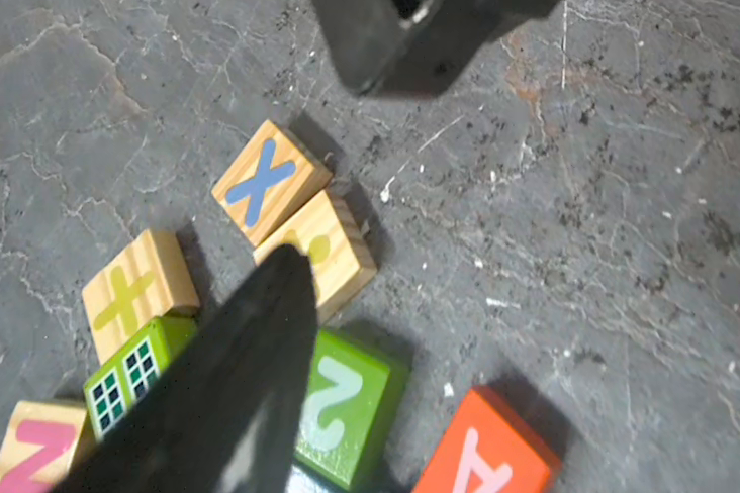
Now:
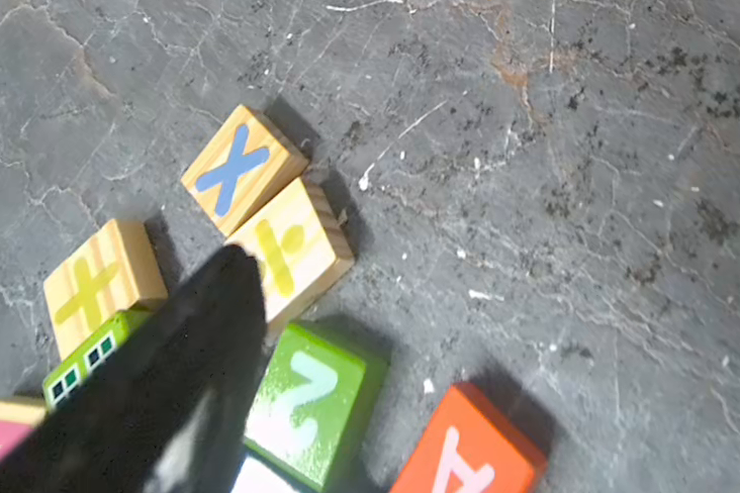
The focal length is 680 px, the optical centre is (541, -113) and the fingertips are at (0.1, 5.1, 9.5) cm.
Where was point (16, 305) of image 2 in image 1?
[55, 312]
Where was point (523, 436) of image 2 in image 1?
[539, 437]
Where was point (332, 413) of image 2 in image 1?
[357, 415]
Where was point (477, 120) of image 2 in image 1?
[493, 135]
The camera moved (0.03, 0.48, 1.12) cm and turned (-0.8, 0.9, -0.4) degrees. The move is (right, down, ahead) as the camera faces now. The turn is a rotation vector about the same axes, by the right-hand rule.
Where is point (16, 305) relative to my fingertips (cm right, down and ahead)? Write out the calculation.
Same point in image 1: (55, 312)
Lens distortion: small
Corrected for the turn = (55, 312) rotated by (0.8, -0.9, 0.4) degrees = (40, 300)
Shift in x = 40 − 16 = 24 px
Pixels from centre = 40 − 541 = -501 px
Depth = (focal length × move right − pixels from centre × move ahead) ÷ shift = (680 × 0.03 − (-501) × 1.12) ÷ 24 = (20.4 − (-561.12)) ÷ 24 = 581.52 ÷ 24 = 24.2 cm
Right of the camera ≈ -18.7 cm
Down from the camera ≈ 13.9 cm
Offset = (right, down, depth) − fingertips = (-18.7, 13.9, 24.2) − (0.1, 5.1, 9.5) = (-18.8, 8.8, 14.7) cm
Between the fingers? no
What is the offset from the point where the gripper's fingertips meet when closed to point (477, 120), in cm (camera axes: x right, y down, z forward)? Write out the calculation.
Same point in image 1: (493, 135)
Lens distortion: small
Corrected for the turn = (493, 135) rotated by (0.8, -0.9, 0.4) degrees = (481, 124)
Shift in x = 481 − 477 = 4 px, too small to triangulate
Depth by eye ≈ 23.2 cm
Right of the camera ≈ -2.2 cm
Down from the camera ≈ 7.4 cm
Offset = (right, down, depth) − fingertips = (-2.2, 7.4, 23.2) − (0.1, 5.1, 9.5) = (-2.3, 2.3, 13.7) cm
Between the fingers? no
